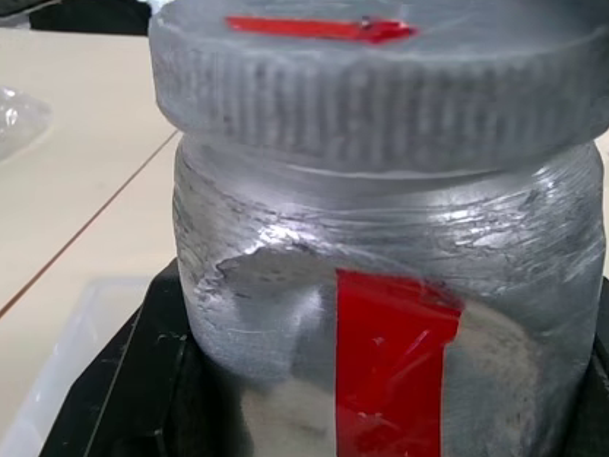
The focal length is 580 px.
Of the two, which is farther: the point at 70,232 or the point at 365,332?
the point at 70,232

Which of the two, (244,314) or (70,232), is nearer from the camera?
(244,314)

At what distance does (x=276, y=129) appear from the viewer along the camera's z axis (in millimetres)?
52

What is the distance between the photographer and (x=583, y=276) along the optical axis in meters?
0.061

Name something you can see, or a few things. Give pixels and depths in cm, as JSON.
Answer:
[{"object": "jar", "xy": [392, 374], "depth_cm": 5.9}]

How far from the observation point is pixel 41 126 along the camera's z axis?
17.87 inches

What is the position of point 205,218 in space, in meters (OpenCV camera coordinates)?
(-0.010, -0.001, 0.061)

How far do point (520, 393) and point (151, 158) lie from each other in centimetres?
38.8

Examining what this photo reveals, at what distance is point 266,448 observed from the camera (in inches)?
2.72

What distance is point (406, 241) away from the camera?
0.055m

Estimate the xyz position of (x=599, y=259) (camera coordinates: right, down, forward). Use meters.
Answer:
(0.033, 0.003, 0.063)

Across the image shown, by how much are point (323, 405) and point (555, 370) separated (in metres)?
0.025

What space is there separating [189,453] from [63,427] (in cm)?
1.4

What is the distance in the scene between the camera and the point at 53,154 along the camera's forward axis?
427mm

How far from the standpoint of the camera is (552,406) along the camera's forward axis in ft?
0.211

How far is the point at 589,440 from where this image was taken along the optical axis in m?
0.065

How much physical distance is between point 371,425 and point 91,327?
23.7 centimetres
